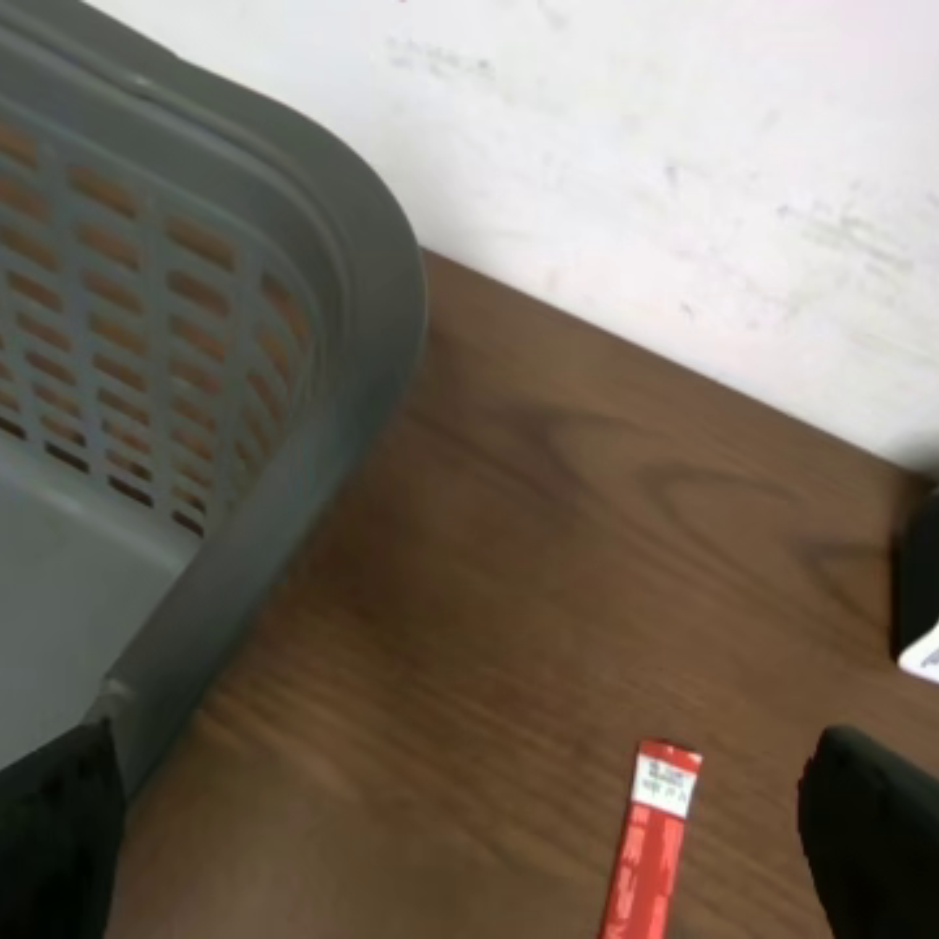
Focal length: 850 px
How far does the basket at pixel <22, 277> sit from the gripper fingertips? (in meters) Roughly is fine.
=> 0.30
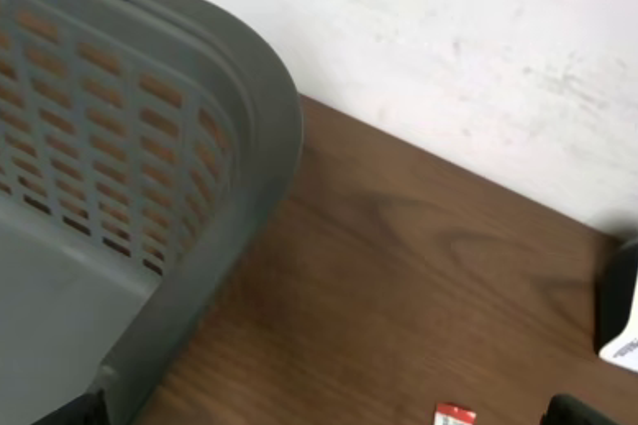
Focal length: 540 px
How far does the basket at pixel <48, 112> sit from the gripper fingertips? (in meters) Roughly is fine.
=> 0.30
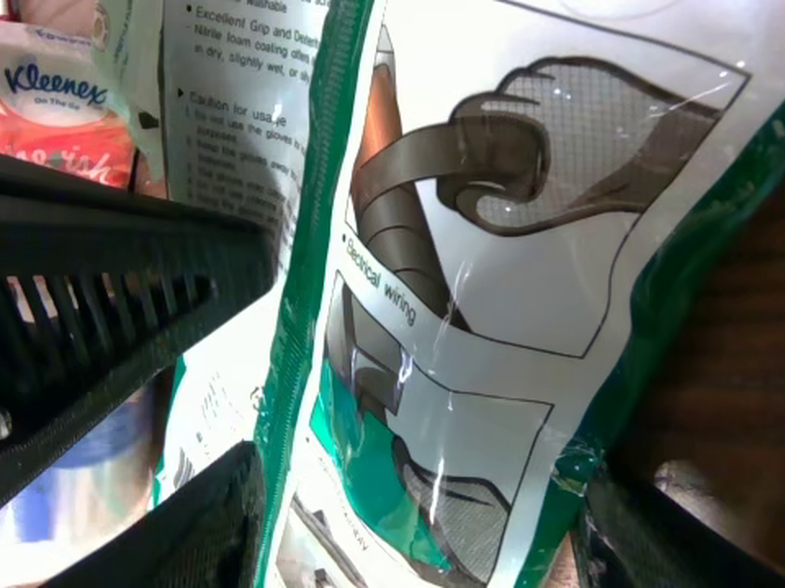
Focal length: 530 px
How far does the packet at pixel <38, 116> sit from the gripper fingertips? (in meters) Roughly is fine.
=> 0.17
